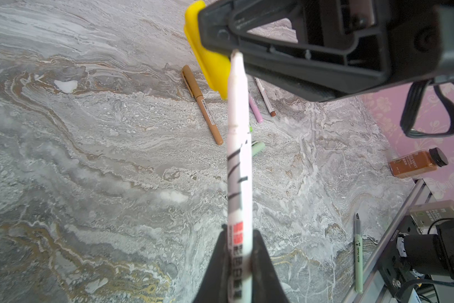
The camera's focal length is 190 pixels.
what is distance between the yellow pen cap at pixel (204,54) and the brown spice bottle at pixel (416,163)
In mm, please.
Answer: about 608 millimeters
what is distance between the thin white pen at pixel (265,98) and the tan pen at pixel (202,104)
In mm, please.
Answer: about 141 millimeters
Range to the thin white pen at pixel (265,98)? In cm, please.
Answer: about 38.1 centimeters
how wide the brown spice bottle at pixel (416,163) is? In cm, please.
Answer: about 5.2 centimeters
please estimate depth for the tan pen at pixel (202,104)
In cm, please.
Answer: about 29.6 centimeters
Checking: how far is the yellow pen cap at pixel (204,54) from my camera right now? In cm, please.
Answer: about 8.9 centimeters
